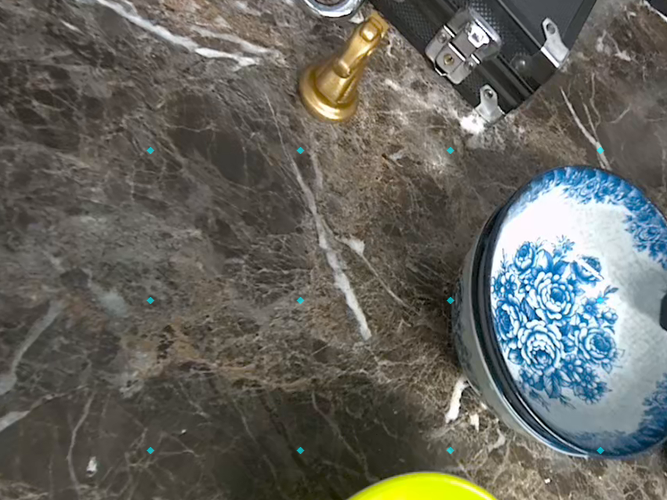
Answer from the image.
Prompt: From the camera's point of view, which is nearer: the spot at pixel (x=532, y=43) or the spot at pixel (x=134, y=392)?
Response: the spot at pixel (x=134, y=392)

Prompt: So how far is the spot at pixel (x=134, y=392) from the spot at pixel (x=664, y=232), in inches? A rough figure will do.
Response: 9 inches

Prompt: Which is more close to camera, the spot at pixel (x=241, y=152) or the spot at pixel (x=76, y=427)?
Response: the spot at pixel (x=76, y=427)

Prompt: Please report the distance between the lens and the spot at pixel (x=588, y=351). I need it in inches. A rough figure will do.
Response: 9 inches

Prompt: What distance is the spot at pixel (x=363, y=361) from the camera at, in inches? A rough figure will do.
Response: 9 inches

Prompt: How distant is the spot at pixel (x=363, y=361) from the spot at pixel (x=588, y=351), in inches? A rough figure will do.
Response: 4 inches

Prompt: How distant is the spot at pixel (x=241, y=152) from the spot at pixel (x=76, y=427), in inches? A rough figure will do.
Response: 5 inches

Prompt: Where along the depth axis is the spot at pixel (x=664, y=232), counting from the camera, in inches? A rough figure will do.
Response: 9 inches

